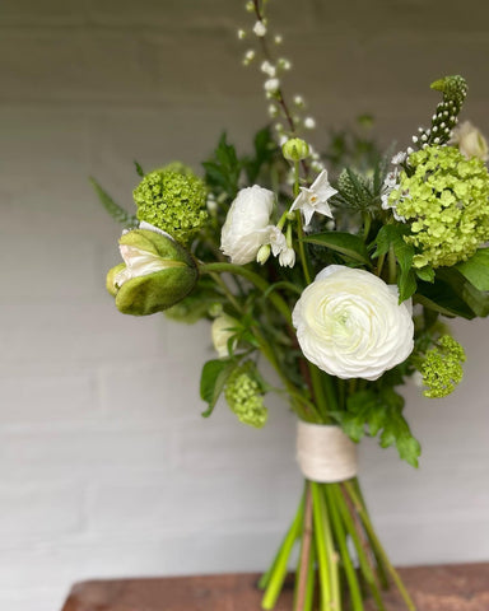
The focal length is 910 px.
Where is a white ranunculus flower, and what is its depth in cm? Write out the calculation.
Location: (353, 323)
Edge pixels: (302, 294), (408, 355)
Apparent size = √((408 − 302)² + (355 − 294)²) = 122 px
Real size ≈ 7.3 cm
Depth = focal length × real size / apparent size = 910 × 7.3 / 122 = 54.5 cm
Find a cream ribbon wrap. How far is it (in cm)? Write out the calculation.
Location: (325, 452)
Edge pixels: (297, 428), (353, 476)
Apparent size = √((353 − 297)² + (476 − 428)²) = 74 px
Real size ≈ 5.3 cm
Depth = focal length × real size / apparent size = 910 × 5.3 / 74 = 65.2 cm
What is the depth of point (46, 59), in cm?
75.4
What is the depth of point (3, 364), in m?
0.792
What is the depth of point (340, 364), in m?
0.548
